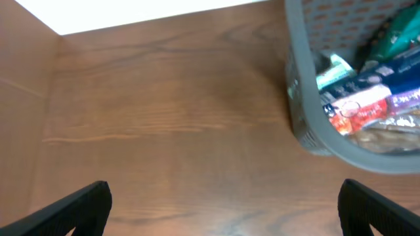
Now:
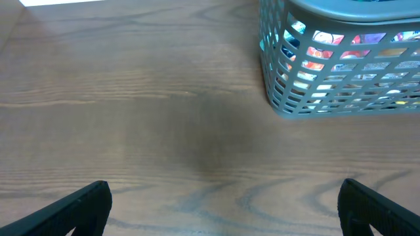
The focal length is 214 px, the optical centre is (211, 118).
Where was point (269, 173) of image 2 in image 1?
[296, 203]
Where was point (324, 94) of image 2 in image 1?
hidden
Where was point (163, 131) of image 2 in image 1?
[201, 164]
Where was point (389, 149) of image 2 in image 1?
[411, 182]
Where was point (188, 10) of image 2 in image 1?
[213, 32]
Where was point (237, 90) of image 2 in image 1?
[266, 122]
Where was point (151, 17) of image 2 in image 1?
[177, 42]
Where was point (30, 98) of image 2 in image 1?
[83, 132]
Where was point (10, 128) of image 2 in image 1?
[74, 160]
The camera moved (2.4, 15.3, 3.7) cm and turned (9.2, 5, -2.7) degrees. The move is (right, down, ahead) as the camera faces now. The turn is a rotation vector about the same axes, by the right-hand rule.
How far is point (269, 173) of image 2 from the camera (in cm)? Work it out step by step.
In image 1: (296, 203)
Lens distortion: small
With the camera's turn undone = (296, 203) rotated by (-9.2, -5, 2.7) degrees = (276, 246)
Parallax in y = 246 − 173 = 73 px
Pixels from centre = 246 − 118 = 128 px
Depth = (focal length × move down − pixels from centre × move ahead) / parallax = (214 × 15.3 − 128 × 3.7) / 73 = (3274.2 − 473.6) / 73 = 2800.6 / 73 = 38.4 cm
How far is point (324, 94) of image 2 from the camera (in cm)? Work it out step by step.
In image 1: hidden, so can't triangulate
Estimated depth ≈ 30.3 cm
